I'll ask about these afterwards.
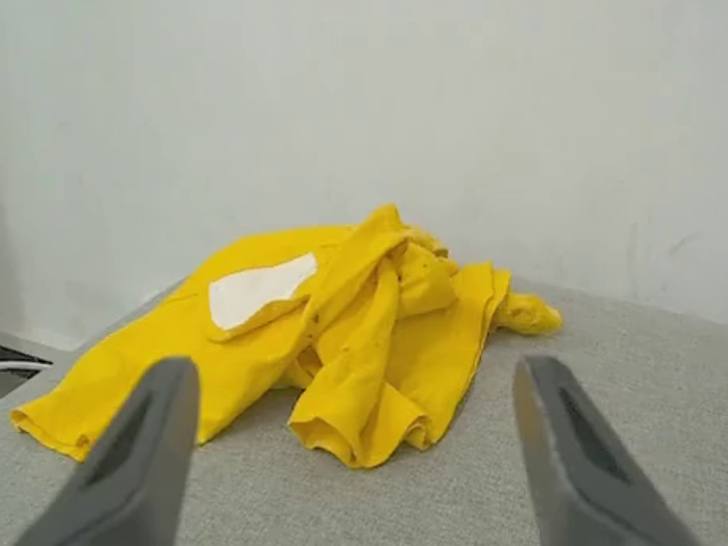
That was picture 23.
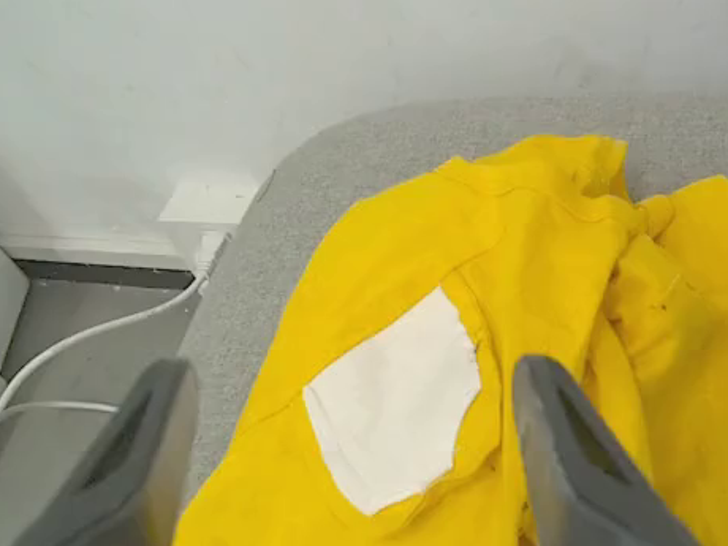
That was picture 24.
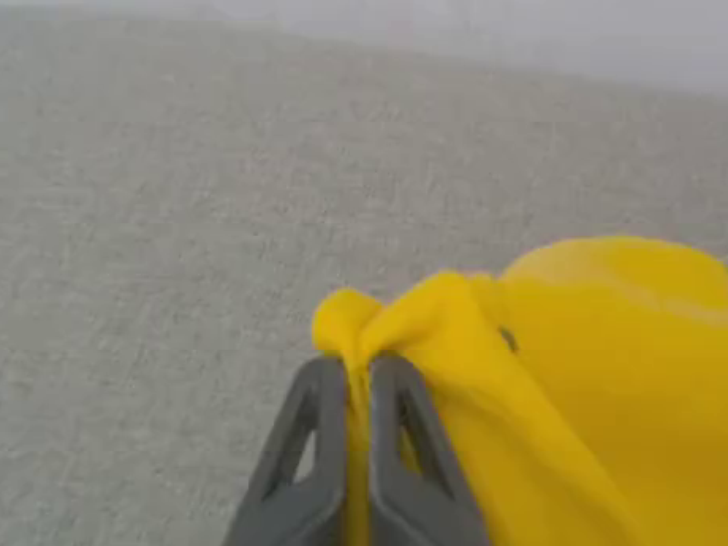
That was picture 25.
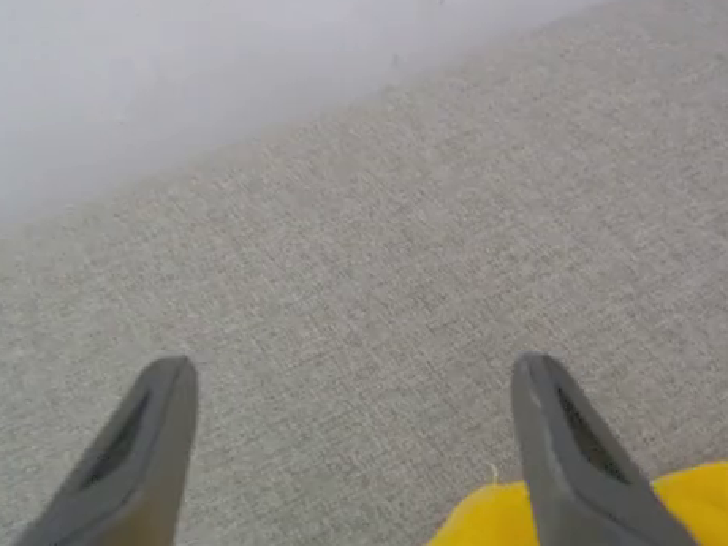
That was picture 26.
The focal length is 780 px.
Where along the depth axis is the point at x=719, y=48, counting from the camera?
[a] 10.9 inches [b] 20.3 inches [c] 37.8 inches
a
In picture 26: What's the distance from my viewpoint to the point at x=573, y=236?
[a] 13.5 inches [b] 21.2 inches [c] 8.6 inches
c
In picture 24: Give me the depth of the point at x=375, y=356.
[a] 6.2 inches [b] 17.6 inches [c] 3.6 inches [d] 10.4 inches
d
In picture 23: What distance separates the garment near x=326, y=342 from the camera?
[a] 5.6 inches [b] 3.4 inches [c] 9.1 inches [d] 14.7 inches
d
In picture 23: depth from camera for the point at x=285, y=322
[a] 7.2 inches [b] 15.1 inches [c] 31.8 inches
b
